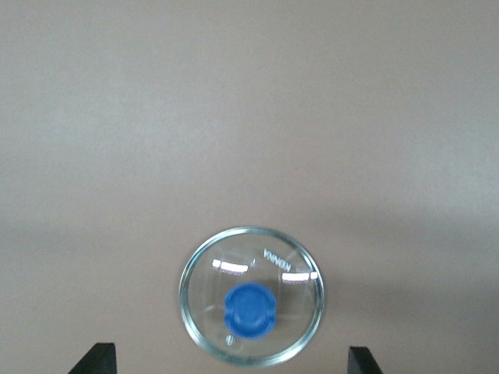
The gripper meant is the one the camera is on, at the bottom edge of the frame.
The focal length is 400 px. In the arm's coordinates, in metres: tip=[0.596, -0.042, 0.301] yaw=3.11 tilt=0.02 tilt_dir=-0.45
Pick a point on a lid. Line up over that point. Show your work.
Lid: pixel (250, 286)
Spot straight below the gripper: (254, 251)
Gap right in the image ≈ -0.003 m
Gap up in the image ≈ -0.029 m
Image right, in the arm's axes = (cos(yaw), sin(yaw)) = (cos(3.11), sin(3.11)) = (-1.000, 0.032)
Image up, in the arm's axes = (-sin(yaw), cos(yaw)) = (-0.032, -1.000)
Move = gap right × image right + gap up × image up = -0.003 × (-1.000, 0.032) + (-0.029) × (-0.032, -1.000) = (0.004, 0.029) m
Goal = tip + move = (0.596, -0.042) + (0.004, 0.029) = (0.600, -0.013) m
Length of the move = √(0.004² + 0.029²) = 0.029 m
Already lined up (within 0.02 m)? 0.029 ≥ 0.02, so no
